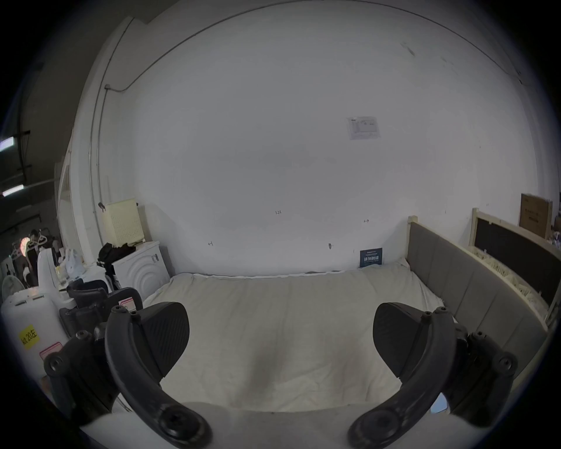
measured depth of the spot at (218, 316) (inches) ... 31.3
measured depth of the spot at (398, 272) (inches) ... 35.0
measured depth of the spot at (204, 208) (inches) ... 50.2
